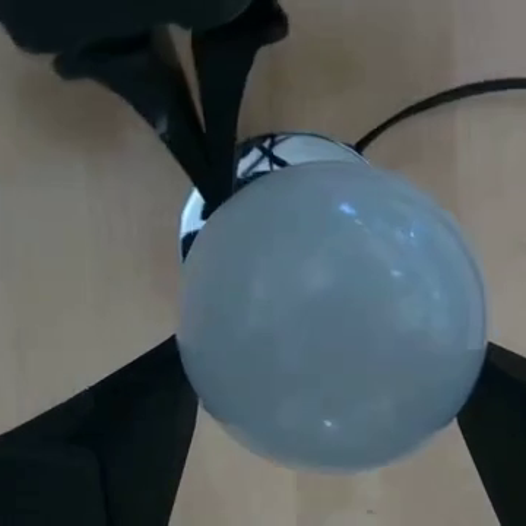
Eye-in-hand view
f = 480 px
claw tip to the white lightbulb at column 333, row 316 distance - 3 cm.
